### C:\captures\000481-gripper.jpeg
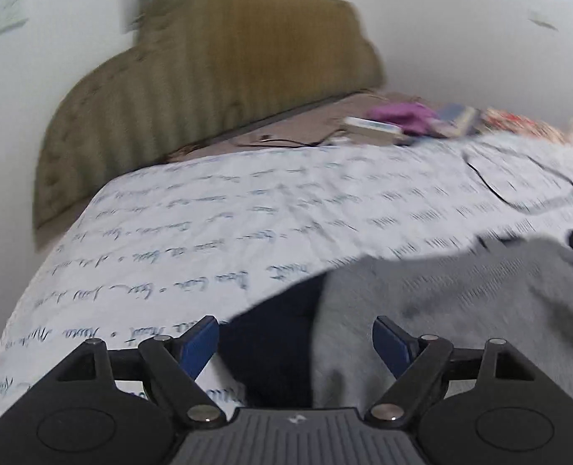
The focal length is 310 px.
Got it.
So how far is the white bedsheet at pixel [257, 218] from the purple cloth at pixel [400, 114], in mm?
746 mm
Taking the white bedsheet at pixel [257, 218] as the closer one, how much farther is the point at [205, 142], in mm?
482 mm
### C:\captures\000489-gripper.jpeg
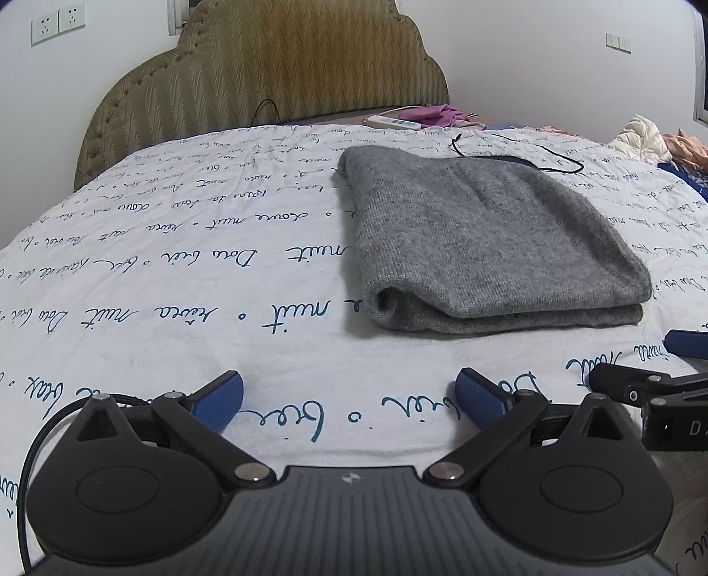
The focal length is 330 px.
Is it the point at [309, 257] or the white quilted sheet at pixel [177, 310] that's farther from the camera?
The point at [309, 257]
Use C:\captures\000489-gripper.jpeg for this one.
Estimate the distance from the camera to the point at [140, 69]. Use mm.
616 mm
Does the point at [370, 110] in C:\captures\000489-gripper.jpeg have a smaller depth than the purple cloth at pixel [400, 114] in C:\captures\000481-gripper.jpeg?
No
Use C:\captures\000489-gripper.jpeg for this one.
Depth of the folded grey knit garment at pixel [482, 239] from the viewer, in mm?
195 mm
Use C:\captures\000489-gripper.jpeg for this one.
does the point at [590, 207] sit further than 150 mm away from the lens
Yes
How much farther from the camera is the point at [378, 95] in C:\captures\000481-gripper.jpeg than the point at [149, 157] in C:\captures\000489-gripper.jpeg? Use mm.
983 mm
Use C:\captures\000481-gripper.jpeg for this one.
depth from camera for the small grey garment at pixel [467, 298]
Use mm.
257 mm
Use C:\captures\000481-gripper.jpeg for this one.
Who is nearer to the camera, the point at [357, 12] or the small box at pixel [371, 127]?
The small box at pixel [371, 127]
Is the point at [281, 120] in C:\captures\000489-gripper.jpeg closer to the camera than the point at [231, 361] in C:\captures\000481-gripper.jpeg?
No
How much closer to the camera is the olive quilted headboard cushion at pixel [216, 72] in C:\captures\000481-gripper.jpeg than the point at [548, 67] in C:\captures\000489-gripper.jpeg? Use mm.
507 mm
